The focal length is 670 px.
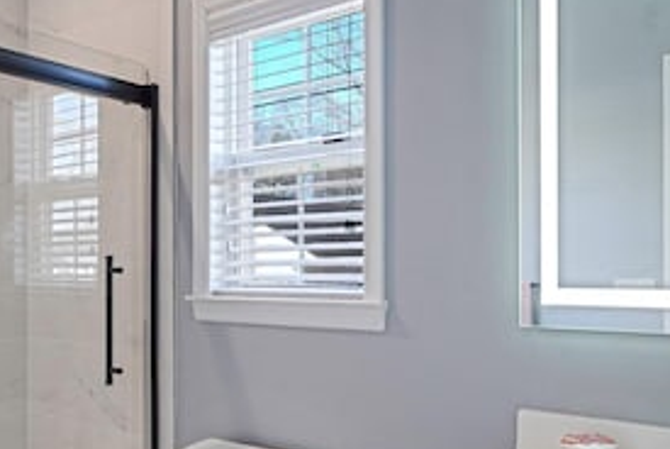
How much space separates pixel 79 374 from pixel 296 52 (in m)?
1.38

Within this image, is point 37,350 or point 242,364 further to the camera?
point 37,350

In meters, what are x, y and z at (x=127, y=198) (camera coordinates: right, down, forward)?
(-0.69, -0.07, 2.33)

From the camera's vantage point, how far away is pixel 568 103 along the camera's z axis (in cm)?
149

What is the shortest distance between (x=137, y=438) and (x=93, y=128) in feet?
3.48

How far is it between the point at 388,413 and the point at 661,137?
0.90 metres

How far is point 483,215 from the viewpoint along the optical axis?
1563 millimetres

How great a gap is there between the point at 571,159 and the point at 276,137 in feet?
2.87

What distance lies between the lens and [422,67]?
1689 mm

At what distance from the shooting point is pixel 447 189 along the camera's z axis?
162 centimetres

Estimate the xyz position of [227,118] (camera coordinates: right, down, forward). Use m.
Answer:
(-0.32, -0.31, 2.15)

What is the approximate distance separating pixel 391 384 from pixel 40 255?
1.40 metres

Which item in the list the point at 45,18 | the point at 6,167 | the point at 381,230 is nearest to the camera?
the point at 381,230

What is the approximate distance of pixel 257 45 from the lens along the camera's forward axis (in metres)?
2.10

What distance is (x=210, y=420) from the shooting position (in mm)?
2077

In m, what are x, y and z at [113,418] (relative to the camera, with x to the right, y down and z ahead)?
(-0.77, 0.69, 2.33)

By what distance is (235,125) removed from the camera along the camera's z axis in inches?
83.8

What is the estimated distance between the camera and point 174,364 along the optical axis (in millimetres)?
2197

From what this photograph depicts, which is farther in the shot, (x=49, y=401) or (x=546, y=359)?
(x=49, y=401)

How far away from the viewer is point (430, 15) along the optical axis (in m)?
1.69

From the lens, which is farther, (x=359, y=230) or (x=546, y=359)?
(x=359, y=230)

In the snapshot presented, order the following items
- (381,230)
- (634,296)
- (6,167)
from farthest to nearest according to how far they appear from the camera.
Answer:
(6,167) → (381,230) → (634,296)

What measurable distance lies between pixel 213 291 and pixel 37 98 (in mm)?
903
